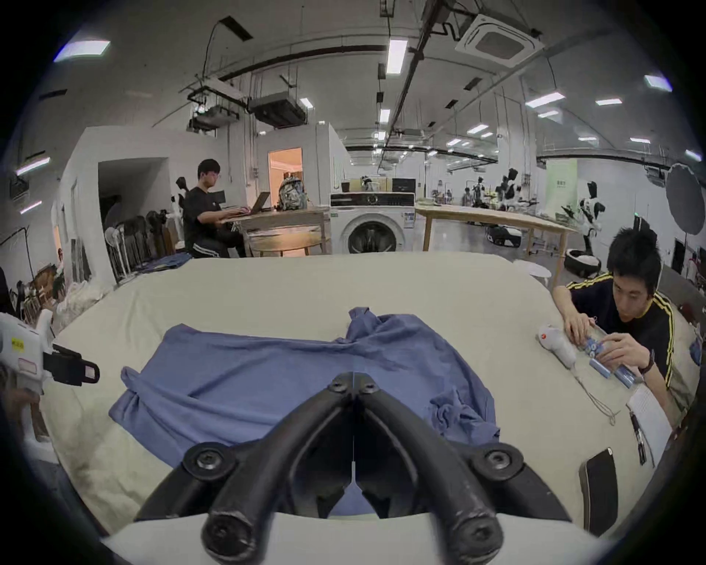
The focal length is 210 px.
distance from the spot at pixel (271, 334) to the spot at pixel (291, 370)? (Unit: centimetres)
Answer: 13.0cm
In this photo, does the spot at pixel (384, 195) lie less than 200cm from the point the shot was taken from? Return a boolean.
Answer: true
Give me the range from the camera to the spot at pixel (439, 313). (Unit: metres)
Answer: 0.492m
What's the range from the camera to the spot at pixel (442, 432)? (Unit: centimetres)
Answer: 21.9cm
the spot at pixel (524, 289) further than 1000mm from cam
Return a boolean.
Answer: false
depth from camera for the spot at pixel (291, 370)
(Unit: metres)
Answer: 0.339m
